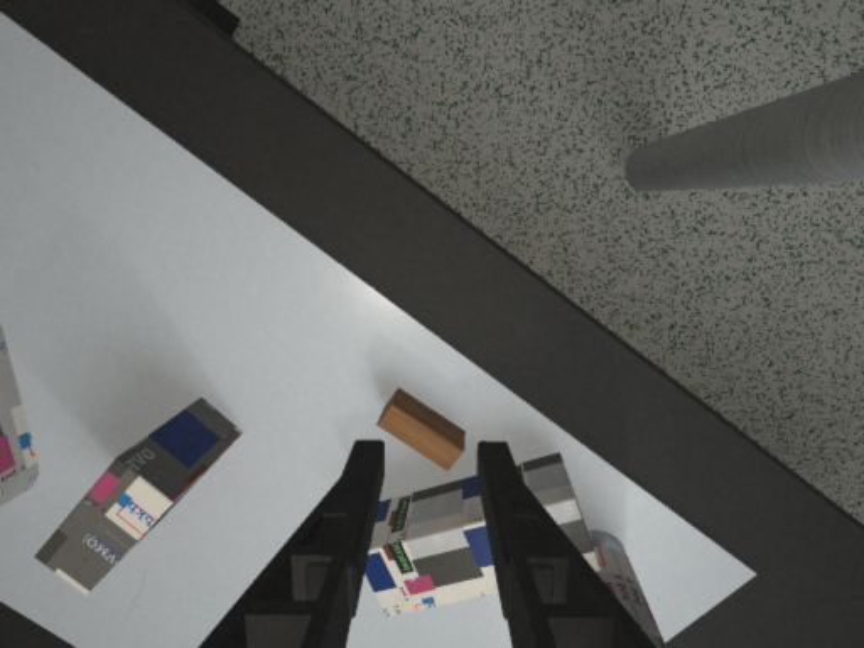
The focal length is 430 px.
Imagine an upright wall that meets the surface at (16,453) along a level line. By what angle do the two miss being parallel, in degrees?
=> 0 deg
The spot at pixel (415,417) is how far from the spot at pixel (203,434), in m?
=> 0.138 m
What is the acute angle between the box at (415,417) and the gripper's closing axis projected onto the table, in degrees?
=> 33 deg
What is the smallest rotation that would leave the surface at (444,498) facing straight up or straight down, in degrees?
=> 90 deg
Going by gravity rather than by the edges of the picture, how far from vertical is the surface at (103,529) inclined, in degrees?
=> 90 deg
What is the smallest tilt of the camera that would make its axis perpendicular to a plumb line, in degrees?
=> 73 deg
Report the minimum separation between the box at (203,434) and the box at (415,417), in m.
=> 0.103 m
